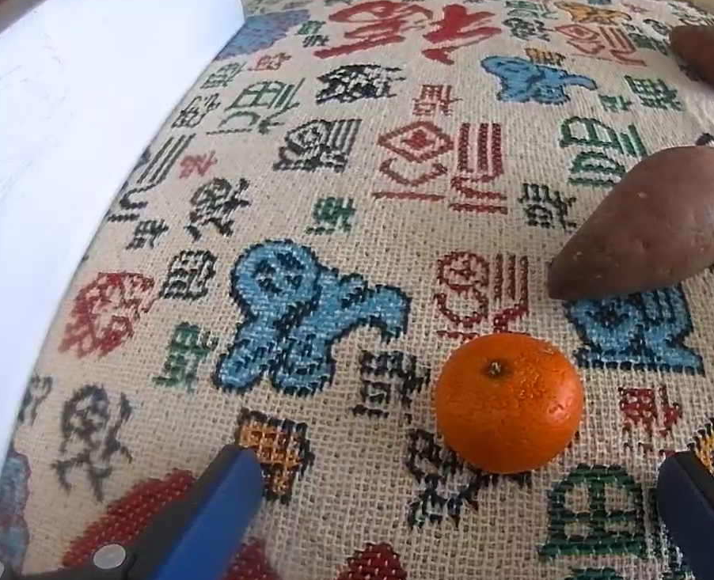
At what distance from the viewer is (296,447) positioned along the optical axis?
121 mm

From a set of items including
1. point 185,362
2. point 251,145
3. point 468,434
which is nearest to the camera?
point 468,434

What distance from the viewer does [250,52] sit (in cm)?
29.9

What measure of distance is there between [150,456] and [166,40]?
0.732 feet

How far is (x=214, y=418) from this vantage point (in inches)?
5.10

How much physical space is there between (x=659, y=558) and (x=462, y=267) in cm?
10.2

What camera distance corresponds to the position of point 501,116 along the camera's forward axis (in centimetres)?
20.6

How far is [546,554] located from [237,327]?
108mm

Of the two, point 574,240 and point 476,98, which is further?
point 476,98

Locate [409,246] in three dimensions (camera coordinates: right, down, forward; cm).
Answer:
(1.7, -1.4, 15.9)

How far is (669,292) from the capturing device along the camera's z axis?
0.434 feet

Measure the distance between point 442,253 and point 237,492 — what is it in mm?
96

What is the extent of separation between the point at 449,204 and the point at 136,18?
188 mm

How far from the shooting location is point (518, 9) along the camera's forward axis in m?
0.310

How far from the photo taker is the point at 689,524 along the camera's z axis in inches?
2.96

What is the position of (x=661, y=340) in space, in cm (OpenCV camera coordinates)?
(8.7, 1.4, 12.1)

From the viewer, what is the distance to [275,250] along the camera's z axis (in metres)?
0.168

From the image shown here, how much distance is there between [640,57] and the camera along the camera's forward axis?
24.3 cm

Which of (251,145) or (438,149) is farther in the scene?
(251,145)

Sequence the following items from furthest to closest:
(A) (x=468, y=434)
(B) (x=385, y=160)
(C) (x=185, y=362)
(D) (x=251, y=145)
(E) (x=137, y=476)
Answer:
(D) (x=251, y=145)
(B) (x=385, y=160)
(C) (x=185, y=362)
(E) (x=137, y=476)
(A) (x=468, y=434)

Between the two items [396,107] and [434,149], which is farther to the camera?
[396,107]

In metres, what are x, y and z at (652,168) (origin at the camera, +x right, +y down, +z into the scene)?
(0.084, -0.037, 0.121)

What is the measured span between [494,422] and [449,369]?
0.054ft
